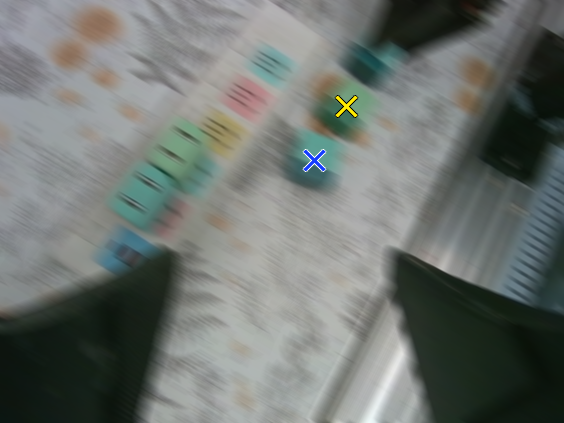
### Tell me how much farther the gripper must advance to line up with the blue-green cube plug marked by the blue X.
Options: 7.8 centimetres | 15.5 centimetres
15.5 centimetres

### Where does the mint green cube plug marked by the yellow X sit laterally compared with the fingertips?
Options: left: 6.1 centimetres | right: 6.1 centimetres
right: 6.1 centimetres

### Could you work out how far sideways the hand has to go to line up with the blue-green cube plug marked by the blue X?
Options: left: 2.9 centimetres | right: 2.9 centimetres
right: 2.9 centimetres

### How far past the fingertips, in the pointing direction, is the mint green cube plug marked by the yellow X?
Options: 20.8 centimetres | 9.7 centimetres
20.8 centimetres

